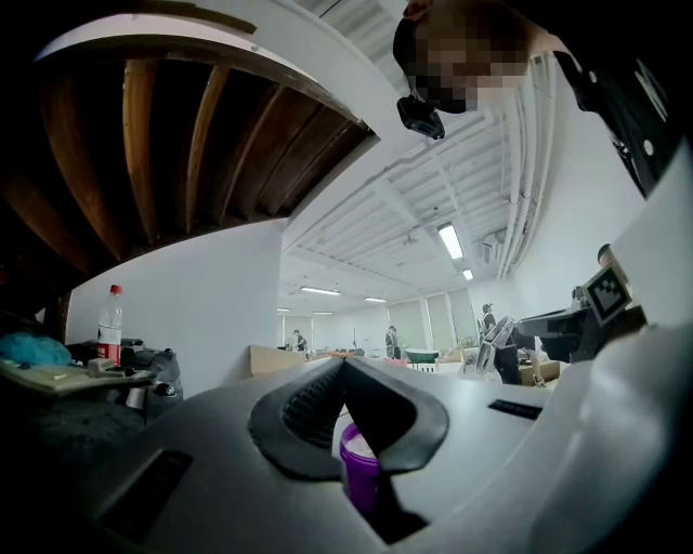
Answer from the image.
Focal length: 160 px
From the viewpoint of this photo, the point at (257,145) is 74.4 centimetres away.
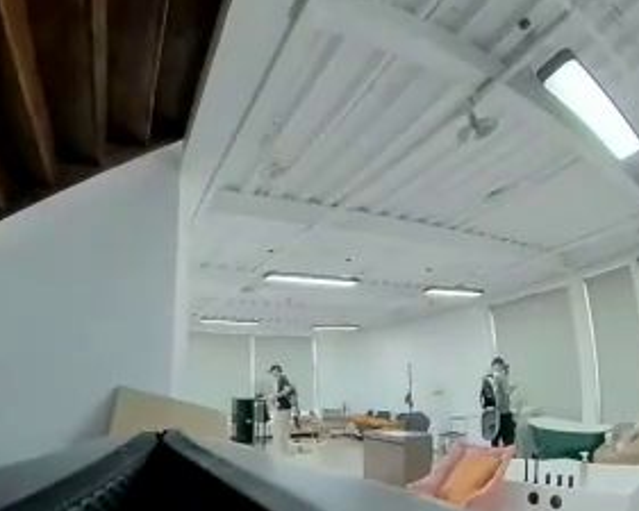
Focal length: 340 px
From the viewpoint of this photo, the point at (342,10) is 118.1 centimetres away.
